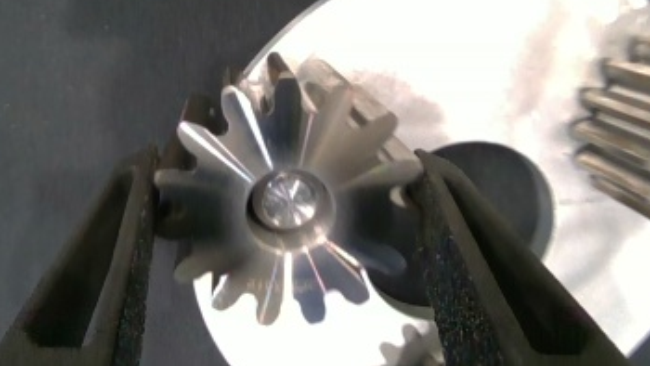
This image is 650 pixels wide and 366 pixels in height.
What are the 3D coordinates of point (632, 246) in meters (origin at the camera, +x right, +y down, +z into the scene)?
(0.081, 0.017, 0.175)

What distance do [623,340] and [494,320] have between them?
0.394 ft

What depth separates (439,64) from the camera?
144 millimetres

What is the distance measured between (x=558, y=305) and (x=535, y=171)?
0.255ft

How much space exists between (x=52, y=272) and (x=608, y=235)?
14.4 centimetres

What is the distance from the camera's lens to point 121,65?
0.136 m

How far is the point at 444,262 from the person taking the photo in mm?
106

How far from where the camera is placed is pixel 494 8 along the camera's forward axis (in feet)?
0.469

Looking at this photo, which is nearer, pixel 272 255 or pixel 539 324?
pixel 539 324

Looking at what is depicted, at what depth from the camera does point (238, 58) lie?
14.2 cm

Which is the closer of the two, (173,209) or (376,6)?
(173,209)

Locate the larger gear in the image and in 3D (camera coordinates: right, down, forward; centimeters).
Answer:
(288, 207), at (-0.7, 0.5, 11.3)

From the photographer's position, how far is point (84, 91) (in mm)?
136

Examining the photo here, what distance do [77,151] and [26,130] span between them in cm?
1.3

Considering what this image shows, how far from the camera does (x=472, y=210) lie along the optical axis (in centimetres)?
10.8

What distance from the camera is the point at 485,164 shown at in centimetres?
16.4

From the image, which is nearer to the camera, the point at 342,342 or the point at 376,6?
the point at 376,6

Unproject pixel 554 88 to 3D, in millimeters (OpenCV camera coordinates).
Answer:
(53, -23, 153)

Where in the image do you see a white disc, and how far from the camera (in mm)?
(511, 21), 145 mm
